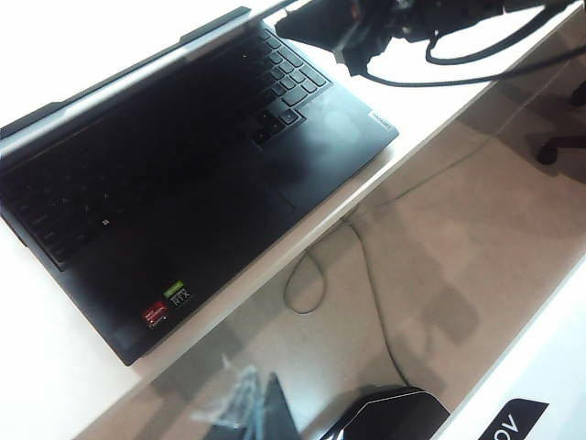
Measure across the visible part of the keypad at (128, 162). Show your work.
Actual span ≈ 33.7 cm
Edges: (24, 223), (304, 61)
Span in pixels = √((304 - 24)² + (223 - 61)²) = 323 px
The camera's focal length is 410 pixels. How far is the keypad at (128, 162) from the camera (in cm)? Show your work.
Depth = focal length · actual span / span in pixels = 410 · 33.7 / 323 = 42.8 cm
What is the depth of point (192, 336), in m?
0.353
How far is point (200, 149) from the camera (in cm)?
42.0
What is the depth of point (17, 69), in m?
0.462
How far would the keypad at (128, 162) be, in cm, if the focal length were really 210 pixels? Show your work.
Depth = focal length · actual span / span in pixels = 210 · 33.7 / 323 = 21.9 cm
